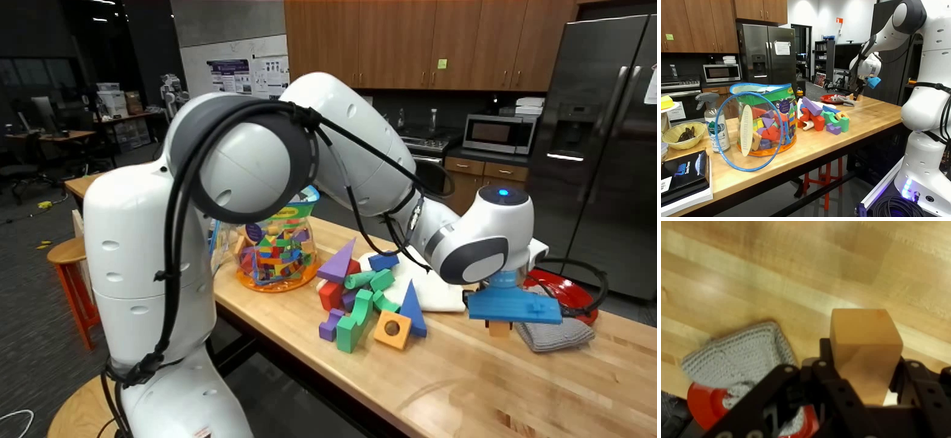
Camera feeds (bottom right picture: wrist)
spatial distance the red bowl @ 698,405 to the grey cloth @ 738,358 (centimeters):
15.9
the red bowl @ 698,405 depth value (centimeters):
37.1
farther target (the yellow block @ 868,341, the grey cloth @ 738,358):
grey cloth
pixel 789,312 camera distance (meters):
0.273
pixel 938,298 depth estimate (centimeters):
22.7
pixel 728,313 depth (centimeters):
29.1
